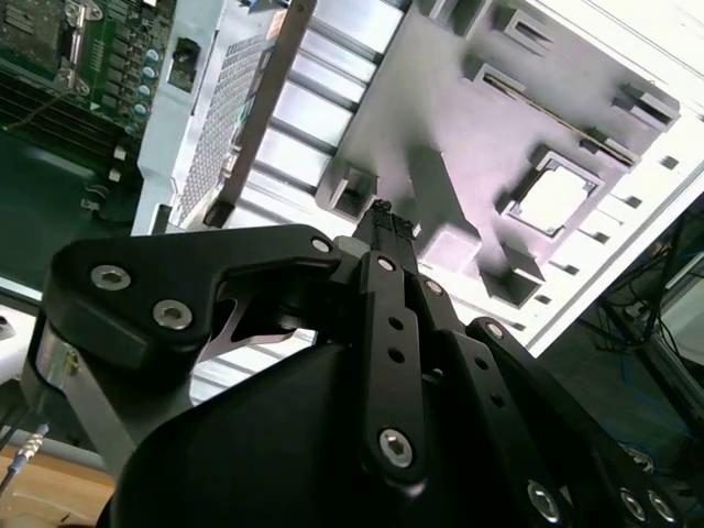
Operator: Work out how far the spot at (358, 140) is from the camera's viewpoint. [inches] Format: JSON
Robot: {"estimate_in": 13.8}
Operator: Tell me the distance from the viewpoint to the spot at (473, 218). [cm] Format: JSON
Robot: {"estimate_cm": 38.2}
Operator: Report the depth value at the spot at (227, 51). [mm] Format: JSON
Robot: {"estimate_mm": 192}
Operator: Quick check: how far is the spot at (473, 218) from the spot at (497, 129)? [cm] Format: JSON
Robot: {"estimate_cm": 7.8}
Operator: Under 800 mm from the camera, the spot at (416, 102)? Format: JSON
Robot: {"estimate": true}
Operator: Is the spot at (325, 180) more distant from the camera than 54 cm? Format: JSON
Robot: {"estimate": false}
